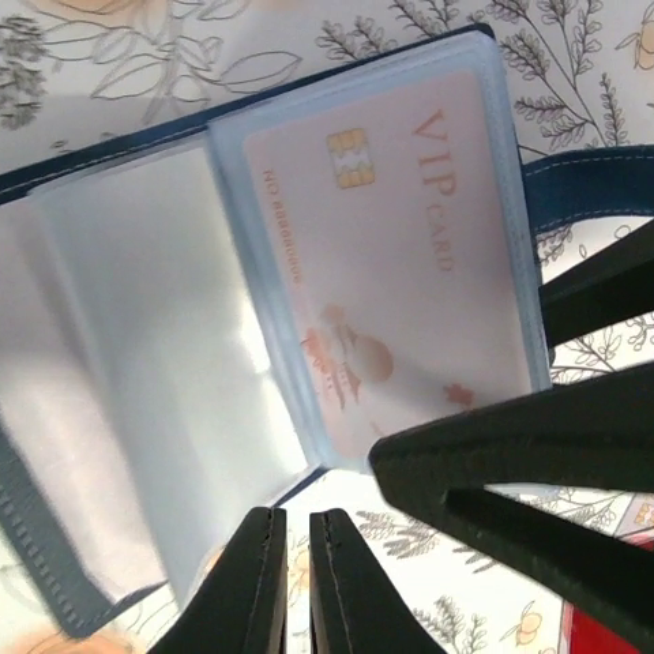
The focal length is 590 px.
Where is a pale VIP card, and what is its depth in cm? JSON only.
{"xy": [374, 176], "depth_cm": 12.1}
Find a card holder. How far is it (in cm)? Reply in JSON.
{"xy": [120, 484], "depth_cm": 13.8}
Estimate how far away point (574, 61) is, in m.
0.168
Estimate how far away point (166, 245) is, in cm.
13.2
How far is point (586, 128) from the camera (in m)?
0.175
